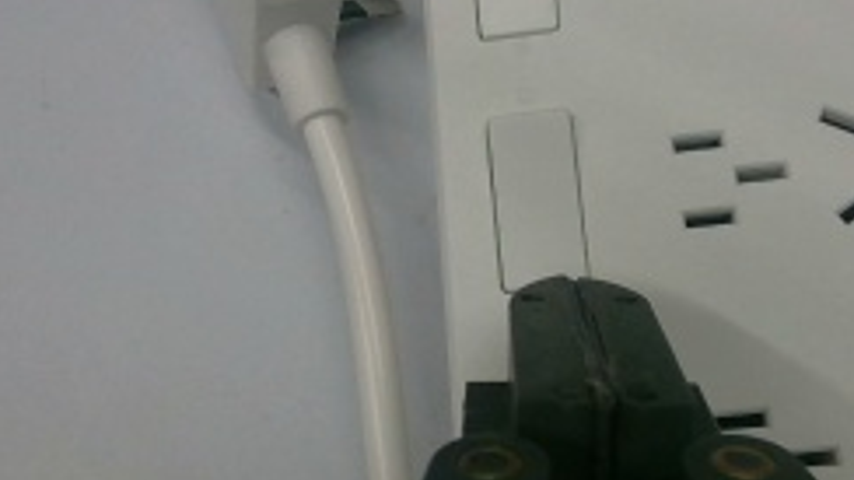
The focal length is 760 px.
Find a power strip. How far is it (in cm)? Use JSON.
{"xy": [743, 141], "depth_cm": 12.0}
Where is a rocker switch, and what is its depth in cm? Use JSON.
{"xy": [537, 201], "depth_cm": 12.2}
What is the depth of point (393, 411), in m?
0.125
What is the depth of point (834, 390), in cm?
11.1
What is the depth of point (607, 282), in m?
0.117
